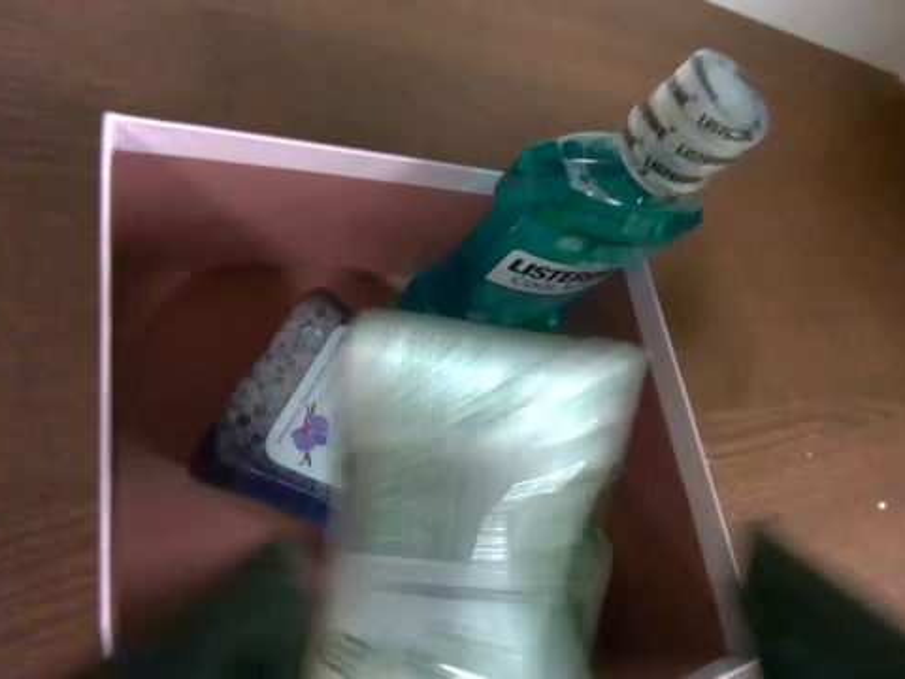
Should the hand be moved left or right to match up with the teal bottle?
Right.

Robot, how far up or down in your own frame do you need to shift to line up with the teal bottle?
Up 0.031 meters.

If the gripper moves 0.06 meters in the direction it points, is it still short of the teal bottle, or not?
Yep.

